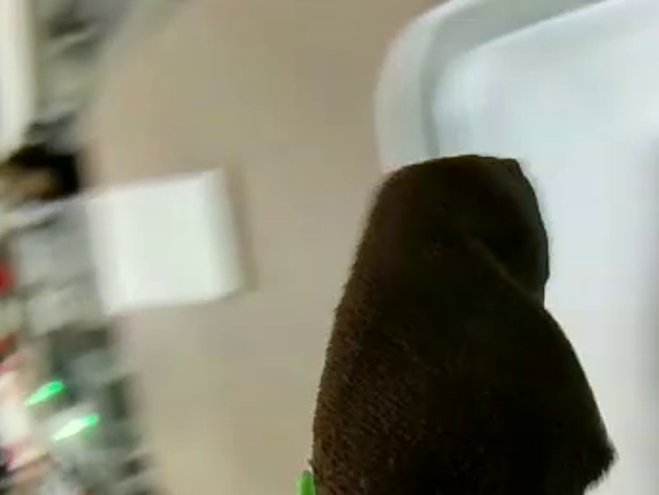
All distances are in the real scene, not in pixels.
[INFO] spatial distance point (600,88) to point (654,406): 129mm
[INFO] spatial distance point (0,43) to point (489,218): 1972mm
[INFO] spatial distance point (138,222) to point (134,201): 19mm
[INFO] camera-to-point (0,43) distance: 1764mm
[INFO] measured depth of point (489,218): 140mm
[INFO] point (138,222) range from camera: 608mm
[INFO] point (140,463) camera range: 2371mm
